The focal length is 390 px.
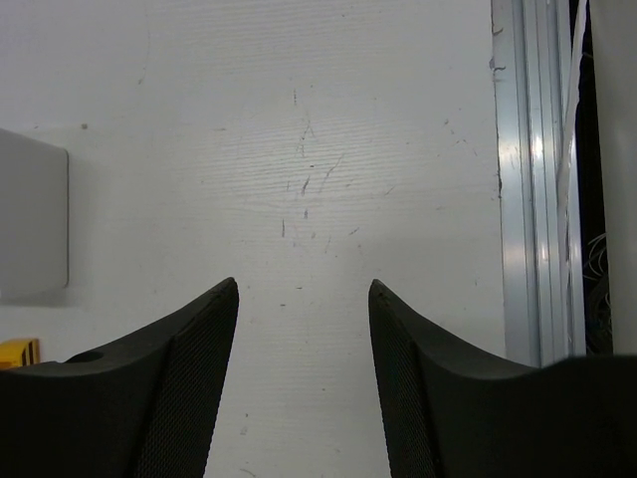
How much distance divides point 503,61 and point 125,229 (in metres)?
0.377

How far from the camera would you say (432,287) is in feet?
1.097

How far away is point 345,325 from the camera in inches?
13.63

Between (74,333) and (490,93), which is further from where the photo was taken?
(74,333)

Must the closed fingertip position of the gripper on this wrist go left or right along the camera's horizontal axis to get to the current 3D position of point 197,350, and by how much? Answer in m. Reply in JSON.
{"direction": "left", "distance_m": 0.025}

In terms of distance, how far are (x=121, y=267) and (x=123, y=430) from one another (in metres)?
0.355

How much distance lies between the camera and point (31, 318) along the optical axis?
397mm

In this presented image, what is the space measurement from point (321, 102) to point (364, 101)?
3.8 cm

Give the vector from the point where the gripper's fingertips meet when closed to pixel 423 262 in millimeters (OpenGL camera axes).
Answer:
(96, 1, -186)

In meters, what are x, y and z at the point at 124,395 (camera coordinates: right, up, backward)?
(-0.032, -0.025, -0.064)

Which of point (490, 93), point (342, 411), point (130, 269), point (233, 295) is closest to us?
point (233, 295)

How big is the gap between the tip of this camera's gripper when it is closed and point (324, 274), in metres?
0.200

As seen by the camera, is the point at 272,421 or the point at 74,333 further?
the point at 74,333

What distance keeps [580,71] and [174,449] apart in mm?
412

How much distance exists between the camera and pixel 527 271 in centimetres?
32.8

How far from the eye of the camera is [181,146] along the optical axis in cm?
37.0

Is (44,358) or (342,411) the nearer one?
(342,411)

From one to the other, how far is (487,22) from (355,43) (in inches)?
4.38

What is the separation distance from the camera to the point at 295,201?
0.353m

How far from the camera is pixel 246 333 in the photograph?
14.20 inches

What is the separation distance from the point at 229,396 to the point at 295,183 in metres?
0.208

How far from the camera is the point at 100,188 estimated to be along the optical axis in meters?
0.384

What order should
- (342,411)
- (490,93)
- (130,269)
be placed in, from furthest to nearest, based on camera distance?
(130,269) > (342,411) > (490,93)

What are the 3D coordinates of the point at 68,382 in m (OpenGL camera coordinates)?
(-0.033, -0.018, -0.050)

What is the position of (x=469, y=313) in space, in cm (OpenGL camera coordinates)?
(12.8, -5.8, -33.0)

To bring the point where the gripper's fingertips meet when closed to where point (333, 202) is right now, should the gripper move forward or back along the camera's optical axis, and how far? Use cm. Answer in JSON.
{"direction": "forward", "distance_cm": 19.8}

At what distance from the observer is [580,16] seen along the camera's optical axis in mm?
338
